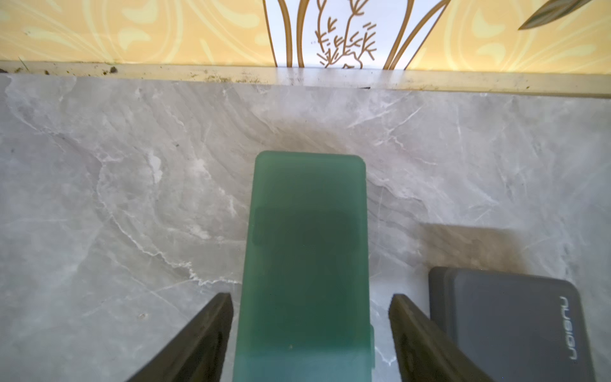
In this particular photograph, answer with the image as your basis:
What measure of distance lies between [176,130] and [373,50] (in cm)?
17.0

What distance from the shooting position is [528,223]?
0.149m

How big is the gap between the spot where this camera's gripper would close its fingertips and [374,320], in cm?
6.2

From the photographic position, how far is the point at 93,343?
12.7 centimetres

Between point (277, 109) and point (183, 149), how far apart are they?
0.248ft

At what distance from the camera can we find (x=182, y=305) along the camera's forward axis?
0.133 metres

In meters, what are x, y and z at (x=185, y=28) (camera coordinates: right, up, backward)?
(-0.094, 0.112, -0.163)

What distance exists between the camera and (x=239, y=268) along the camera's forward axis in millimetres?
139

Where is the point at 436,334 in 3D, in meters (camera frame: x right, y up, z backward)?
(0.043, -0.046, -0.071)

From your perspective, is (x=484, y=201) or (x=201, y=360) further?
(x=484, y=201)

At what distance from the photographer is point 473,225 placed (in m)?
0.148

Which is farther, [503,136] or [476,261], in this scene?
[503,136]

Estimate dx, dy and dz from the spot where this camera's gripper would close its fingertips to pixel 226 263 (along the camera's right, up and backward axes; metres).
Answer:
(-0.053, 0.002, -0.044)

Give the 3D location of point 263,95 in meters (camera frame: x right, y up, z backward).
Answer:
(-0.035, 0.067, -0.169)

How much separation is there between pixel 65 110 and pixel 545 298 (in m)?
0.336

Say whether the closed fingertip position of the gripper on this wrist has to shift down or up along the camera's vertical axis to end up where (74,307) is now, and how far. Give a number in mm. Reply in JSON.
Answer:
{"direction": "down", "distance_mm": 20}

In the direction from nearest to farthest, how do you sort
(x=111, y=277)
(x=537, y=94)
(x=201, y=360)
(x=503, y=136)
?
(x=201, y=360)
(x=111, y=277)
(x=503, y=136)
(x=537, y=94)

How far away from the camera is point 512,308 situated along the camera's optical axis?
113mm

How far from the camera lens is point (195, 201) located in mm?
149

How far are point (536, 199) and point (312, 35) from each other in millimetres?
201

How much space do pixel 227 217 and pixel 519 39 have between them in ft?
0.851

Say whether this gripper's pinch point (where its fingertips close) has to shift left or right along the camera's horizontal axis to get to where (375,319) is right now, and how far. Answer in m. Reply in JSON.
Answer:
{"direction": "right", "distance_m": 0.042}

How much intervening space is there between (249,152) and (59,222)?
0.436 ft

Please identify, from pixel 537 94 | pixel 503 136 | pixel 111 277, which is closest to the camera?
pixel 111 277

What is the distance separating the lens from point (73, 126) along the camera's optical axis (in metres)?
0.160

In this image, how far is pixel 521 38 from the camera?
0.168m

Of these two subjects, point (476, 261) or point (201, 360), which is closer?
point (201, 360)
